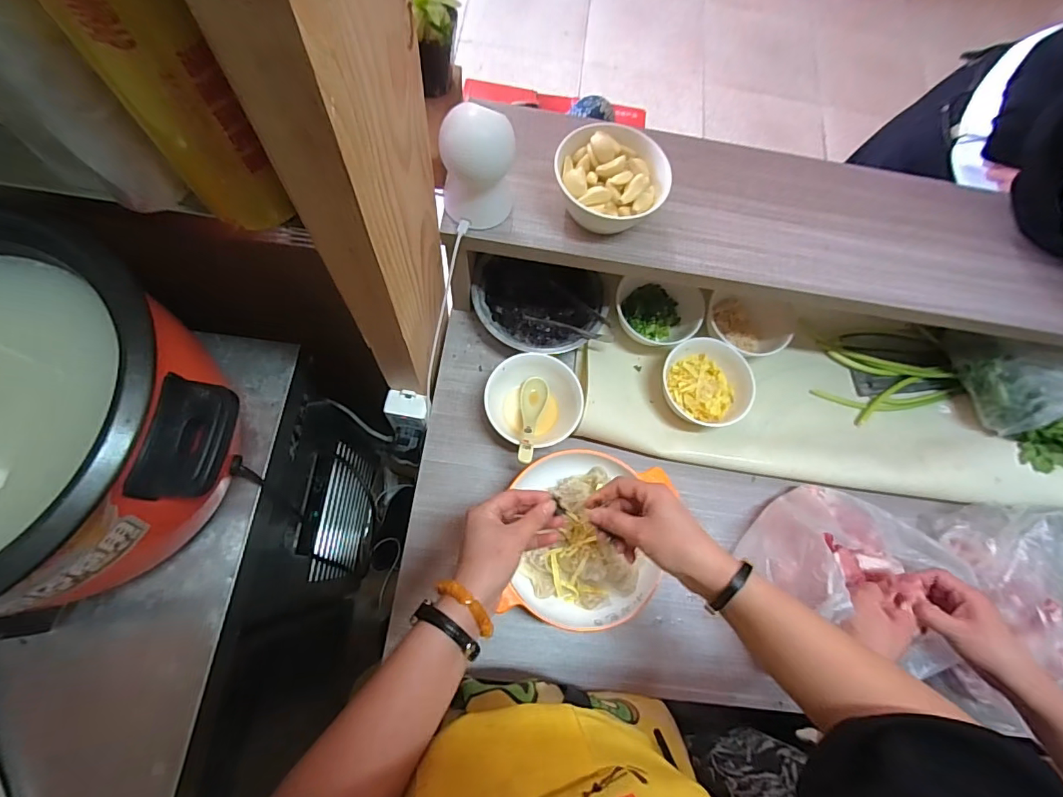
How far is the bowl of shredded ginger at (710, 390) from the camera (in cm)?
65.7
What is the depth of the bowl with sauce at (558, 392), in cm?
61.9
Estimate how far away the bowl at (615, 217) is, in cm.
53.1
